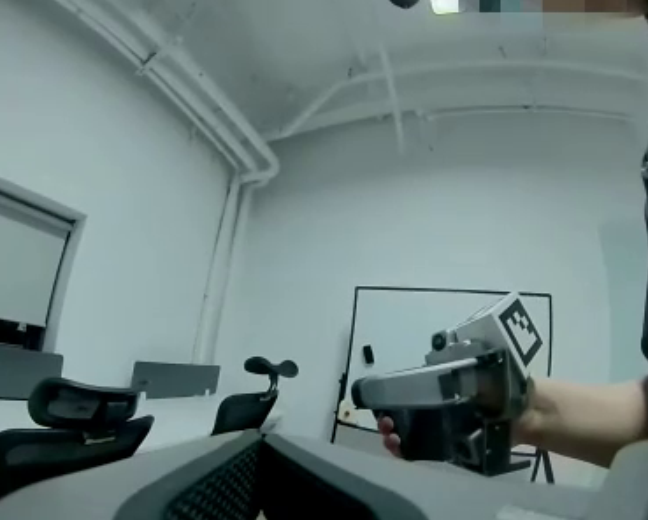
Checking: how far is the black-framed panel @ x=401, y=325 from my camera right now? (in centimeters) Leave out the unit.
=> 162.2
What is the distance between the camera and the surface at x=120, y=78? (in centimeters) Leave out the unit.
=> 128.5
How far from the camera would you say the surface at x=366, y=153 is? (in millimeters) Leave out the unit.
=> 2492
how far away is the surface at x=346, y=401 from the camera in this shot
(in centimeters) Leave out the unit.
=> 149.3
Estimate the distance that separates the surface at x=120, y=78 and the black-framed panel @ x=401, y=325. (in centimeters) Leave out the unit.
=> 241.9
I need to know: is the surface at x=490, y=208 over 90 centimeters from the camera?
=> yes
